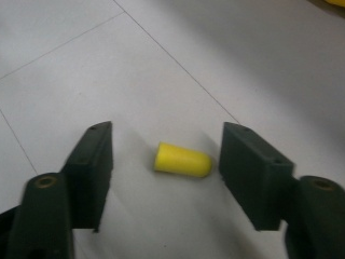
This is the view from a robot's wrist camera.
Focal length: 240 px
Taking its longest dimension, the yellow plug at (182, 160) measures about 0.024 m.
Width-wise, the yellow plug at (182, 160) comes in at 0.011 m.
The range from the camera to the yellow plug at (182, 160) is 0.099 m.
